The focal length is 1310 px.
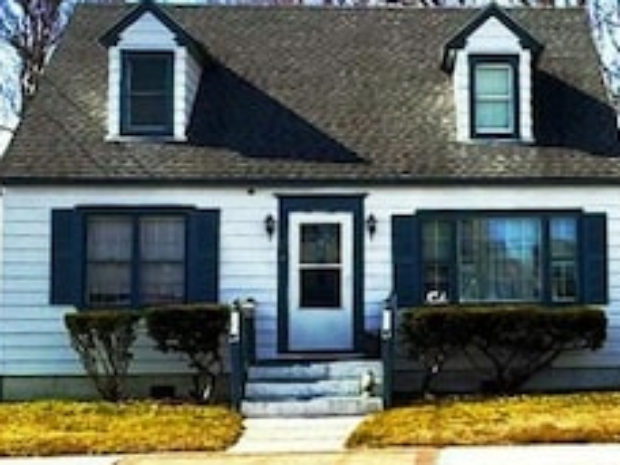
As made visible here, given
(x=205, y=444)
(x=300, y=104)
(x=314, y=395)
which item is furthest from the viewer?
(x=300, y=104)

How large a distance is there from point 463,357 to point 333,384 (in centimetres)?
212

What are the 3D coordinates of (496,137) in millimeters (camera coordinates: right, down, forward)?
(2888, -1480, 20267)

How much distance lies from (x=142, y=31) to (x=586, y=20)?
25.5 ft

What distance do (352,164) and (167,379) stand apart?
161 inches

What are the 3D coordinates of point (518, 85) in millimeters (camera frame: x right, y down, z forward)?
(3245, -2304, 20317)

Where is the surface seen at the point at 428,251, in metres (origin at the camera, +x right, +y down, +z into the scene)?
(1.76, 0.29, 19.56)

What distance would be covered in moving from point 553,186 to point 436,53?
4.09 metres

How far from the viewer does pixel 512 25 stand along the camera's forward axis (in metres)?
20.1

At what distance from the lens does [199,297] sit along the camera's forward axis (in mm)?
19587

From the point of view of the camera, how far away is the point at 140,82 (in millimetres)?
20664

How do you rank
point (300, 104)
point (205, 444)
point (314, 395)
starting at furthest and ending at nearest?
1. point (300, 104)
2. point (314, 395)
3. point (205, 444)

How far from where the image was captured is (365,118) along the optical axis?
68.7 feet

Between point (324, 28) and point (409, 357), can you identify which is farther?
point (324, 28)

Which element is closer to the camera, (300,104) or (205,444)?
(205,444)

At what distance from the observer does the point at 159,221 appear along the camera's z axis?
781 inches

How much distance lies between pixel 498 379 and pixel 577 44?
21.5ft

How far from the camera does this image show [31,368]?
64.8 ft

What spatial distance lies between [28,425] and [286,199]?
547 cm

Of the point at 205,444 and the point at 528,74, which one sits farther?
the point at 528,74

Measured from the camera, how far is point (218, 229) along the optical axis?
19709 millimetres

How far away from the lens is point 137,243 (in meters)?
19.8

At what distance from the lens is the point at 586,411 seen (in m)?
15.3
